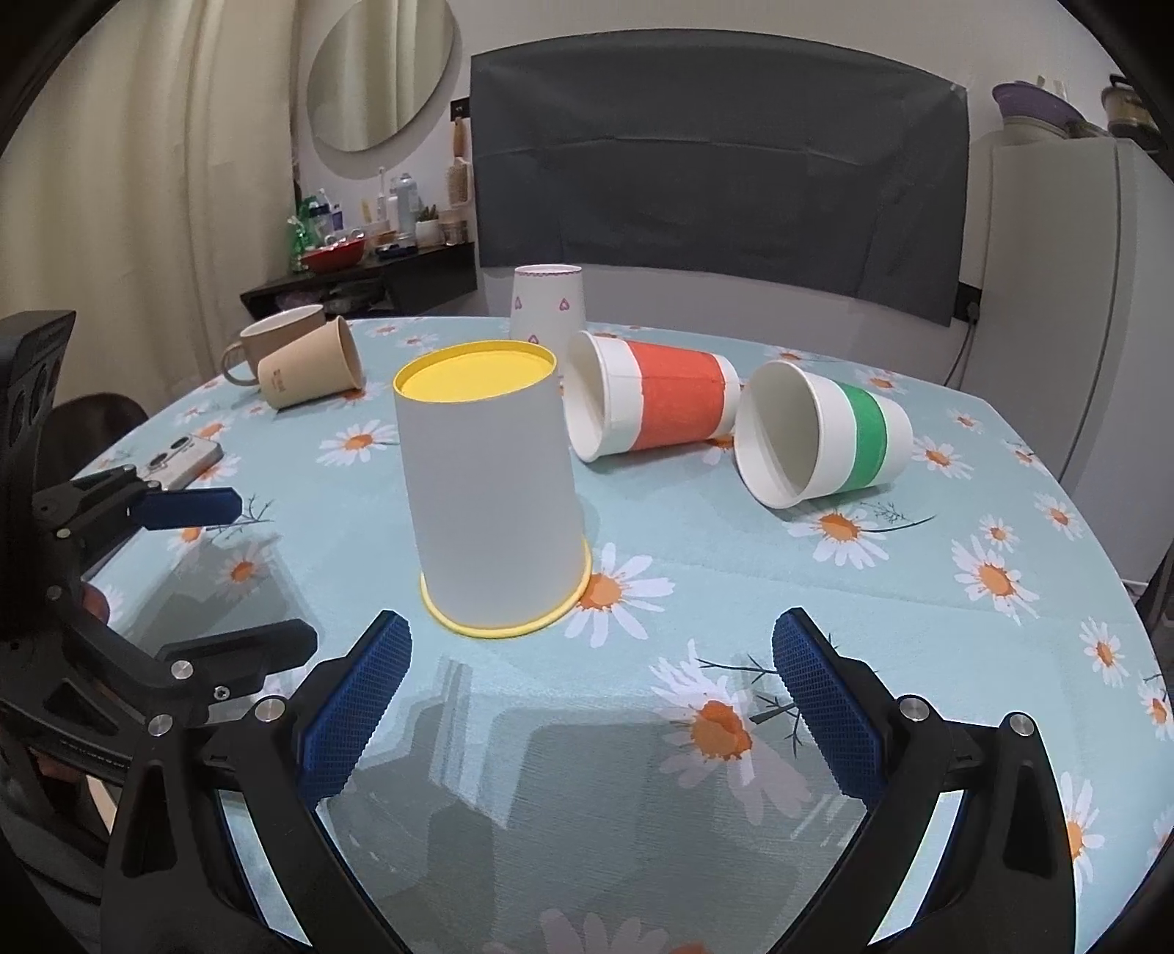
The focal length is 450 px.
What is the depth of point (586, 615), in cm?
16.9
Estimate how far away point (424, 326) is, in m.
0.53
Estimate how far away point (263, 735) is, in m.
0.05
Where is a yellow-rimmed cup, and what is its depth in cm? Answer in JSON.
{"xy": [503, 551], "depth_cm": 14.3}
